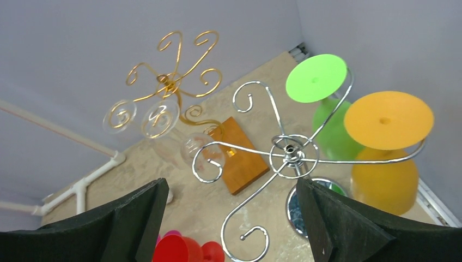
how far sideways is the silver rack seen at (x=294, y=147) from the tool tip Answer: right: 6.7 centimetres
